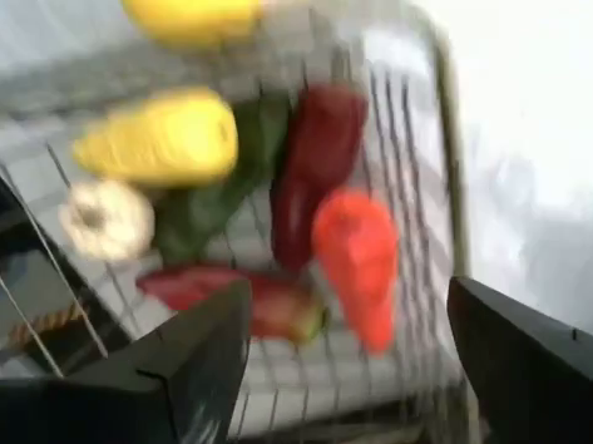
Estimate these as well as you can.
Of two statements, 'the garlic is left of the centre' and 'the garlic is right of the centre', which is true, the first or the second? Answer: The first.
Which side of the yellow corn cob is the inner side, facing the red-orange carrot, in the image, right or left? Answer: Right.
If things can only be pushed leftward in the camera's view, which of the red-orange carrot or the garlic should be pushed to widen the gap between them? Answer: The garlic.
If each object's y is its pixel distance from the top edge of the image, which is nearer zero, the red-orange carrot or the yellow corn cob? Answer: The yellow corn cob.
